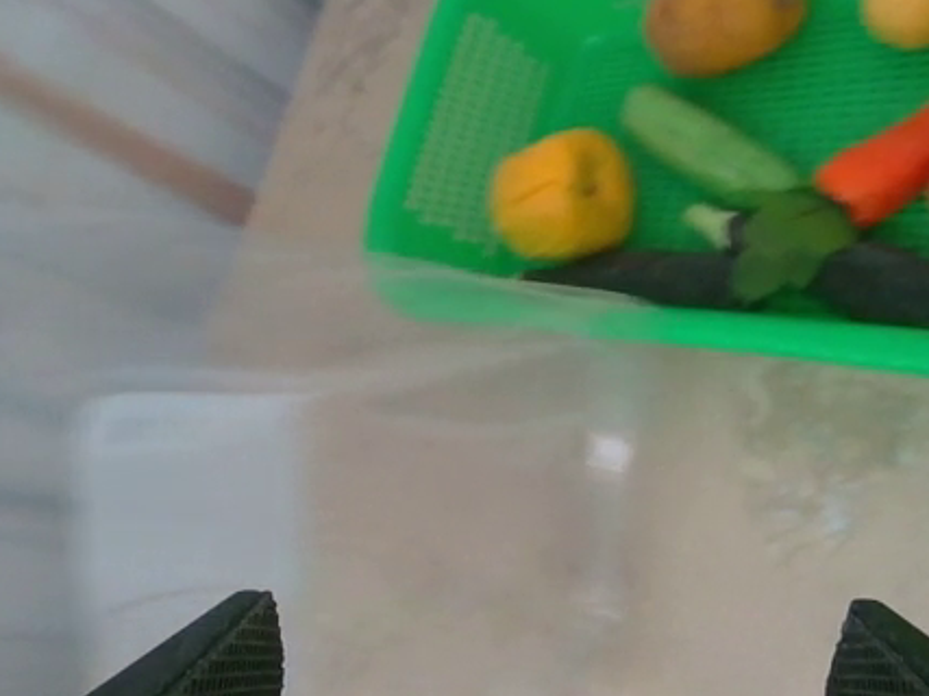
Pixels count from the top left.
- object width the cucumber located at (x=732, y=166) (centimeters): 3.4
